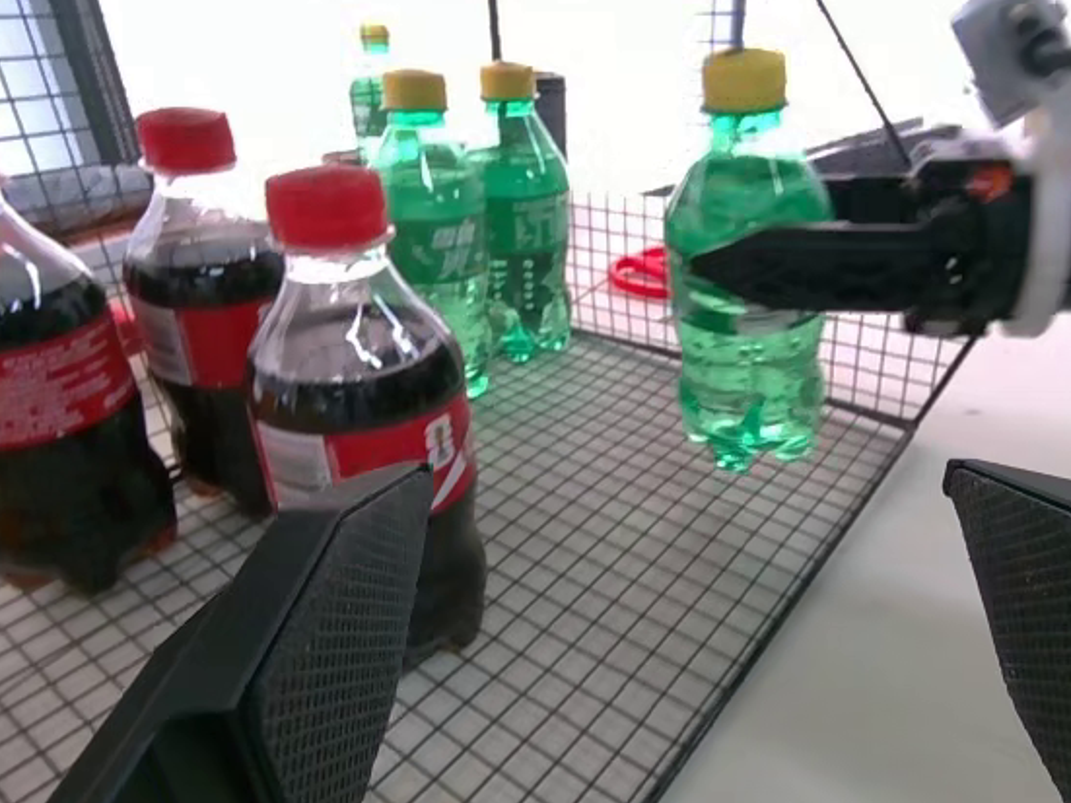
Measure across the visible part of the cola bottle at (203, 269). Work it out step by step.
Physical size: about 14.7 cm
Endpoints: (191, 487), (213, 110)
Size in pixels = sqrt((213 - 191)^2 + (487 - 110)^2) = 378 px
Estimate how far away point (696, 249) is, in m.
0.276
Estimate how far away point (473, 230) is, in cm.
36.4
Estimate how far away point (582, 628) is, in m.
0.270
